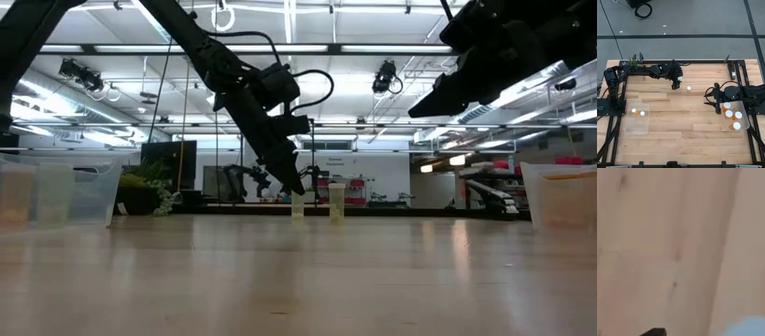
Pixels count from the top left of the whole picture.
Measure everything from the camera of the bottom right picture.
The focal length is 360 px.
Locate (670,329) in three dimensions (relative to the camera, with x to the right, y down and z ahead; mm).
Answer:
(-5, 37, 167)

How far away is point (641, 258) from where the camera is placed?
18.5cm

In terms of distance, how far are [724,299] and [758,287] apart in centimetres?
1.7

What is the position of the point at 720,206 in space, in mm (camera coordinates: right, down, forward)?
(21, -23, 184)

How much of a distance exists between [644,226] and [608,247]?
22 mm

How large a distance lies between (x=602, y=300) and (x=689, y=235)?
0.179ft

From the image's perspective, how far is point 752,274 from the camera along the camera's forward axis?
0.17 m

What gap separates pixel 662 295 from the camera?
0.17 metres

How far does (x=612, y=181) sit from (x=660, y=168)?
27 millimetres

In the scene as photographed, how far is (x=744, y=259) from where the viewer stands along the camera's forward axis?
0.558ft

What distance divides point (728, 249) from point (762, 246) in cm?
1.7

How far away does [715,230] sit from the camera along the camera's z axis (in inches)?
7.09

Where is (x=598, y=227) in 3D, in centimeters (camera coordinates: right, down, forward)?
(-4.3, -1.2, 19.9)

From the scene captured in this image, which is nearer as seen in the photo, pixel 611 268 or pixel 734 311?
pixel 734 311

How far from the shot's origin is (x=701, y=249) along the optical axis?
0.584ft

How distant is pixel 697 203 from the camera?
0.619 feet

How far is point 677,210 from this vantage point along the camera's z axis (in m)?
0.19

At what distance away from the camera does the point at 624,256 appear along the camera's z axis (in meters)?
0.19
